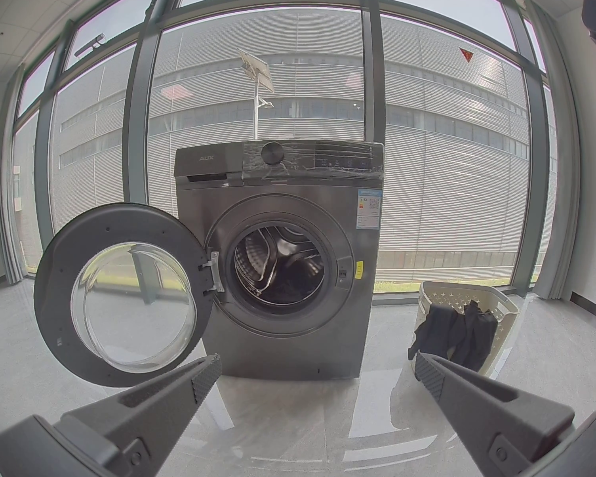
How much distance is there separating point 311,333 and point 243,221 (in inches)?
16.12

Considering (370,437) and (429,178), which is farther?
(429,178)

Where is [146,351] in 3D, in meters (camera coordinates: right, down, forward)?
(-0.384, 0.273, 0.405)

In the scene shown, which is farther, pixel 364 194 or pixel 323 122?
pixel 323 122

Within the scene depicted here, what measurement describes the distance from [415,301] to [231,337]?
3.870 ft

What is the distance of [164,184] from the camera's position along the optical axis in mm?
1197

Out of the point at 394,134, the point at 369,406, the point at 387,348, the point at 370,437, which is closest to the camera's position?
the point at 370,437

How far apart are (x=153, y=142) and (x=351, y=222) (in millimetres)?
1386

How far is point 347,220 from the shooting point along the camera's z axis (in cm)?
54.6

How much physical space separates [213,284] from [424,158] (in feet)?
4.16

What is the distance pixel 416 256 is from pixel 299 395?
1070 mm

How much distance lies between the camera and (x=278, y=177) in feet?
1.72

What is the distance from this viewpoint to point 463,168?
3.456 ft

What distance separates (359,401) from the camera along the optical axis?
580 millimetres

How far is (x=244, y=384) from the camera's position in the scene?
26.47 inches

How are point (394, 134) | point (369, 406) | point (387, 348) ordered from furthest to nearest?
point (394, 134), point (387, 348), point (369, 406)

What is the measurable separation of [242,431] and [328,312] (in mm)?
485

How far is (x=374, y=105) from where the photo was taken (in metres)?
0.93

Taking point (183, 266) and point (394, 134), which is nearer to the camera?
point (183, 266)

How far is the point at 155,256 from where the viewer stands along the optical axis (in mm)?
431

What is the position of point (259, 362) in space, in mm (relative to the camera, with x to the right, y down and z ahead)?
(-147, 446, 665)

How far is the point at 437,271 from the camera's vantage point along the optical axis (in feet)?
4.01

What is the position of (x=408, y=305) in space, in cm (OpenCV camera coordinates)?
(72.5, 43.9, 120.2)
